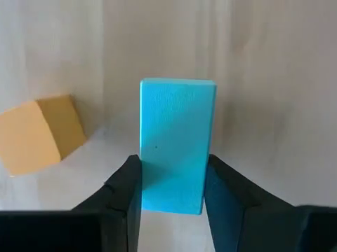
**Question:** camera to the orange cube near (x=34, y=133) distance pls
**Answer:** The orange cube near (x=34, y=133) sits about 9.8 cm away.

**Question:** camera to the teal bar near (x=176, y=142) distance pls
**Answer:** The teal bar near (x=176, y=142) sits about 9.2 cm away.

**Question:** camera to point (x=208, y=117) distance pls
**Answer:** Point (x=208, y=117) sits about 9.0 cm away.

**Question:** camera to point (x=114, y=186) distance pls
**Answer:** Point (x=114, y=186) sits about 7.2 cm away.

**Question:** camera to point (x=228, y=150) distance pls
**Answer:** Point (x=228, y=150) sits about 12.7 cm away.

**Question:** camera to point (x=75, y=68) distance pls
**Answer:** Point (x=75, y=68) sits about 12.1 cm away.

